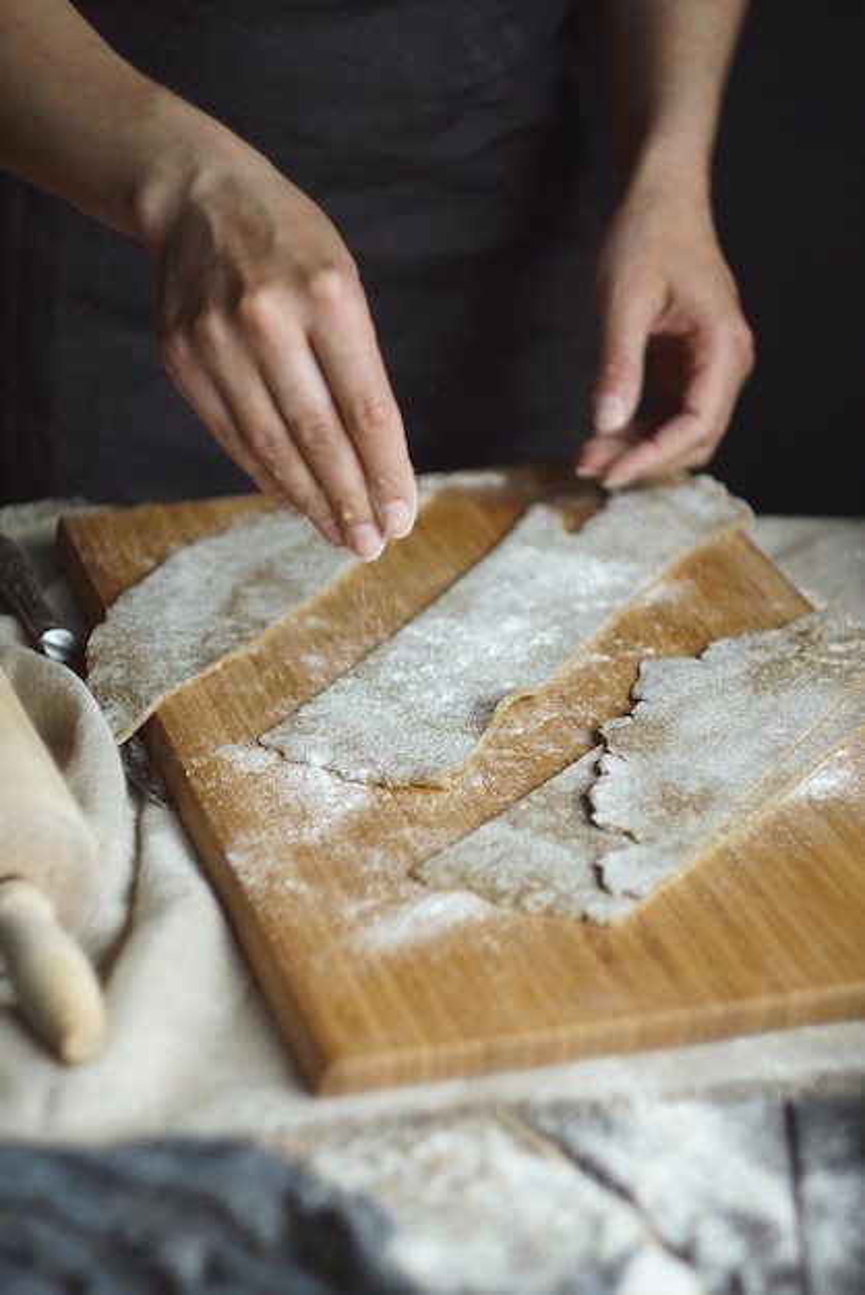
Judging by eye, the rolled dough at x=497, y=634 is 1033 mm from the camera.
